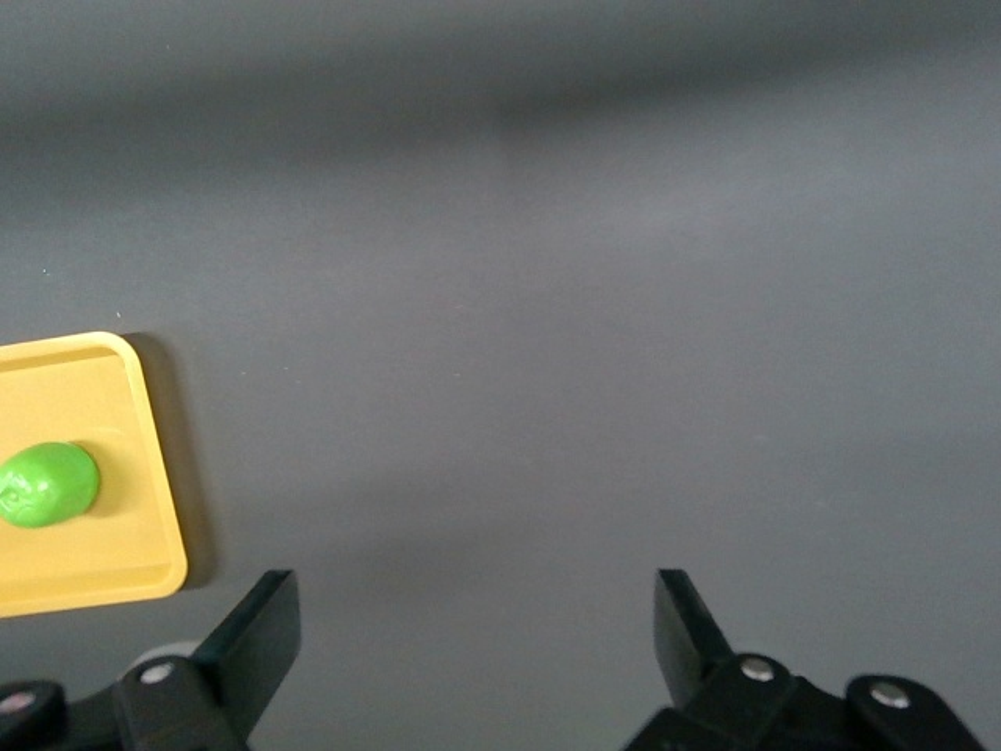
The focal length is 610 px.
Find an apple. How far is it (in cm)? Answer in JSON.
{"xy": [47, 482], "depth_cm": 53.8}
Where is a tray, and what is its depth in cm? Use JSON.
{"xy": [86, 578], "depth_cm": 60.5}
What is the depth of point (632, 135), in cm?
52.2
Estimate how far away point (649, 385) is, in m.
0.553
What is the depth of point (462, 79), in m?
0.523
